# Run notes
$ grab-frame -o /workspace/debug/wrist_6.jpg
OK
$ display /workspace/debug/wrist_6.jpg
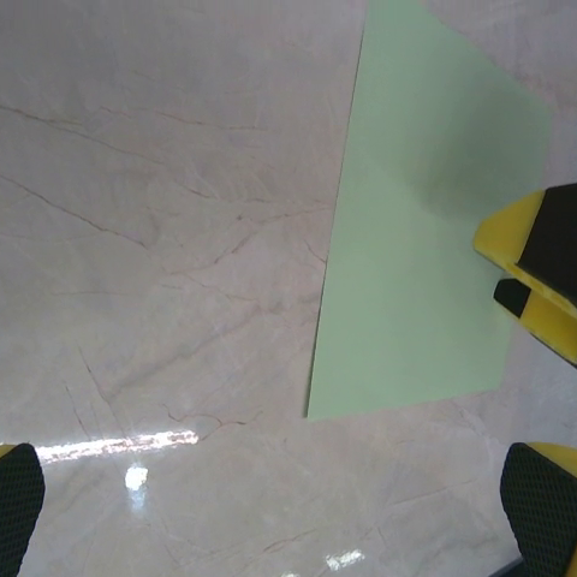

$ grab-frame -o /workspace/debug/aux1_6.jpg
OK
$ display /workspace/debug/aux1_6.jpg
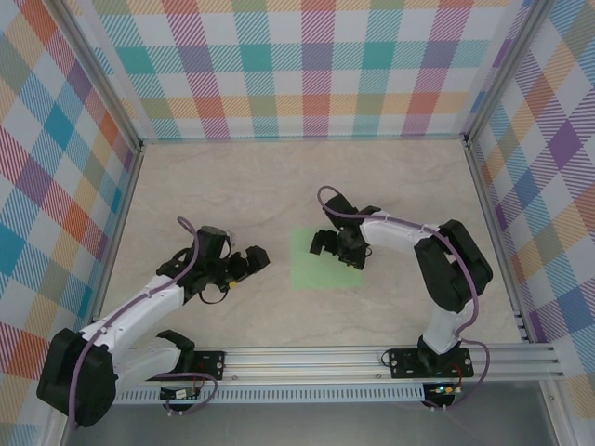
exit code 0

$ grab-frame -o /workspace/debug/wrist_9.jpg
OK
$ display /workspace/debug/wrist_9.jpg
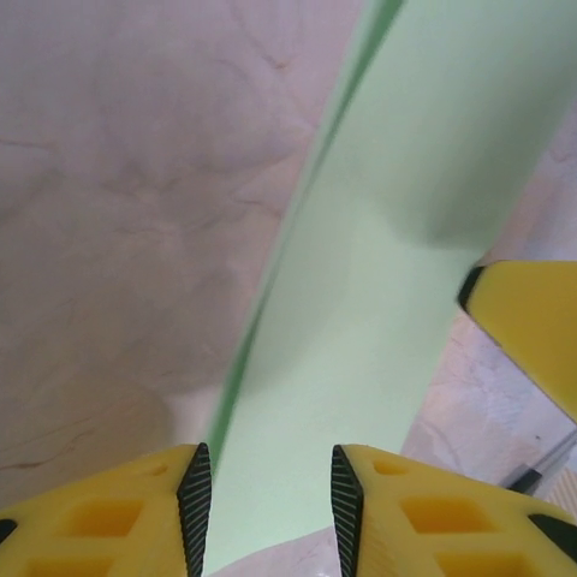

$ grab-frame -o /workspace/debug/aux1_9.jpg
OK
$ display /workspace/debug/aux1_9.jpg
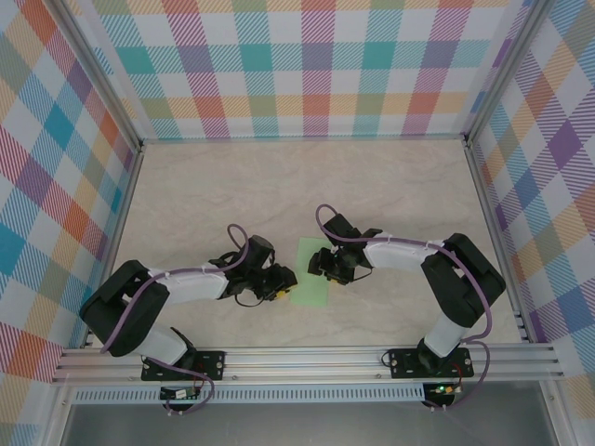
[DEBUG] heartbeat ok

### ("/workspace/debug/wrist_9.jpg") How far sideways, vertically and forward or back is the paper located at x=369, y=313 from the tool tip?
2.7 cm to the right, 1.1 cm up, 4.4 cm forward.

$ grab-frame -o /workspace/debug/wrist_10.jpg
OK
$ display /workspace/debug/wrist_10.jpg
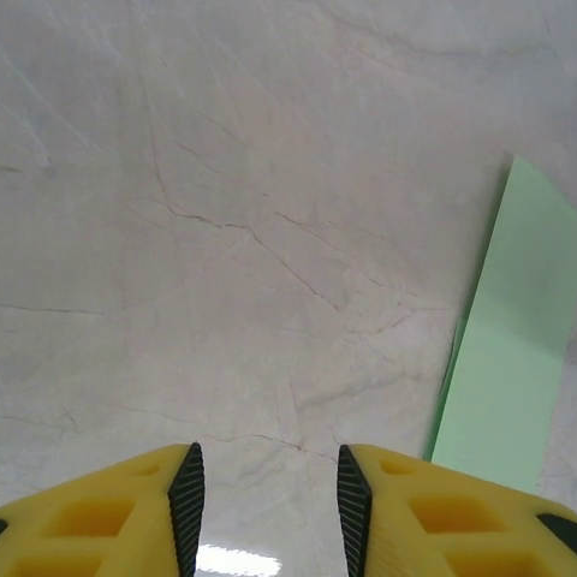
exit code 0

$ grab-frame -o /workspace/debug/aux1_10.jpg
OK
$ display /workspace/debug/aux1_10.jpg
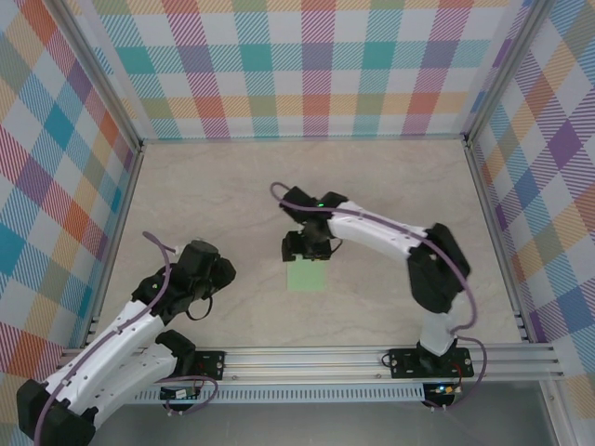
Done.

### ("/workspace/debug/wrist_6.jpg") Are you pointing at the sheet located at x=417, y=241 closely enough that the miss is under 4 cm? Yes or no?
No.

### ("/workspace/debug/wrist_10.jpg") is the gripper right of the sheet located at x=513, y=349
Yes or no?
No.

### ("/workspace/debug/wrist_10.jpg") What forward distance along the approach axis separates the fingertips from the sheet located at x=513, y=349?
Approximately 17.1 cm.

